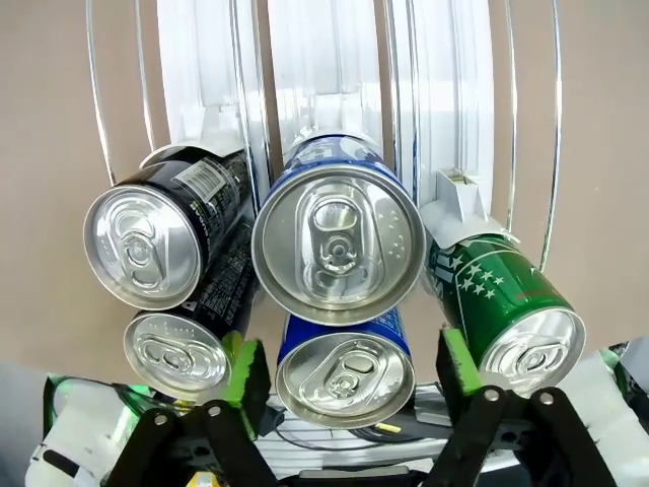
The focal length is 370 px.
1. If a detector's box for the blue Pocari can at (343, 377) landed squarely on the green can at (521, 329), is the box displaced to the right or left of where it belongs?
1) left 2) right
2
2. If you traced a finger across the picture starting from its right side, would it hit the green can at (521, 329) after the blue Pocari can at (343, 377)?
1) no 2) yes
1
